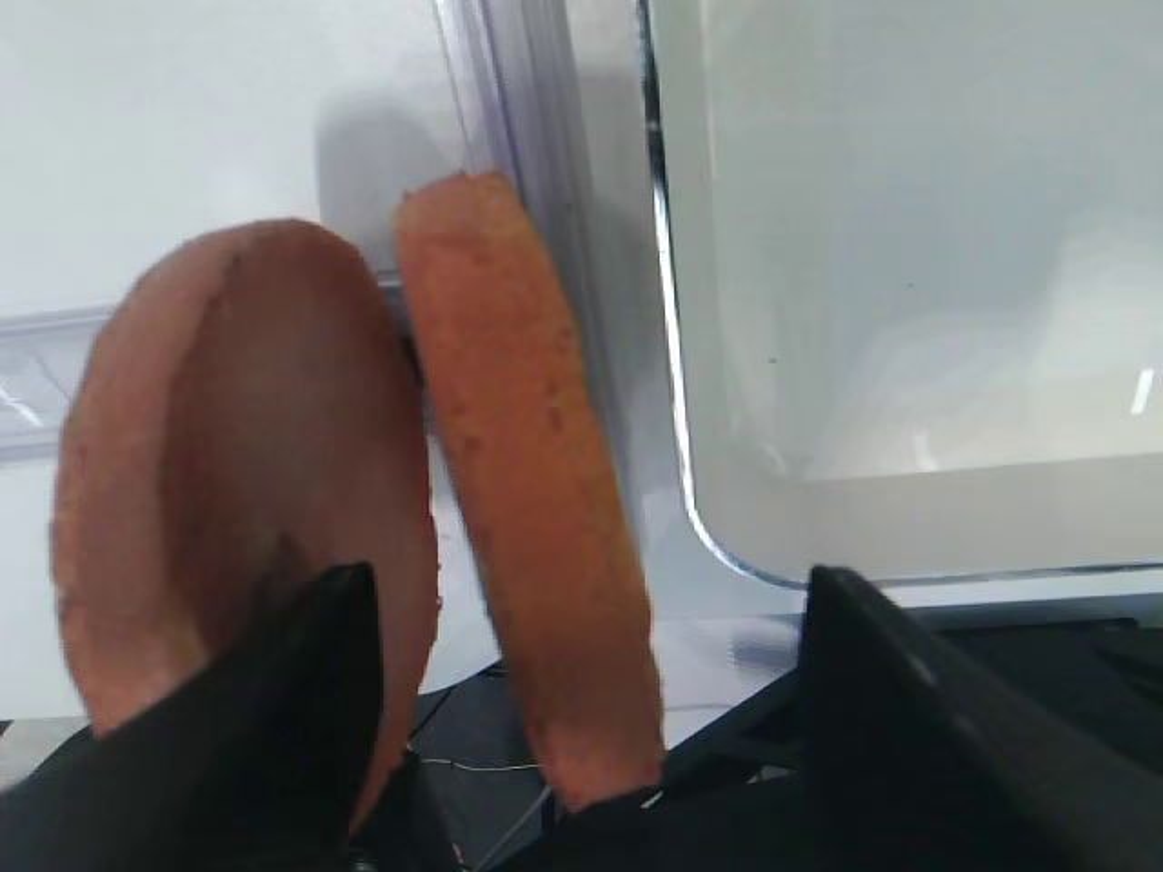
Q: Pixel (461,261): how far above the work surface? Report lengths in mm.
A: Around 67mm.
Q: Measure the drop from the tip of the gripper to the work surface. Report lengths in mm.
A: Around 73mm.
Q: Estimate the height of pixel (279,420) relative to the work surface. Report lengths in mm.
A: Around 60mm.
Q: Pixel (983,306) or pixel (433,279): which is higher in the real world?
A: Pixel (433,279).
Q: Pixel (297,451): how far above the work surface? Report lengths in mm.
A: Around 60mm.
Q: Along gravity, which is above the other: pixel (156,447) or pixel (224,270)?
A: Pixel (156,447).
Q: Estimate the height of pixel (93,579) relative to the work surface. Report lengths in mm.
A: Around 91mm.
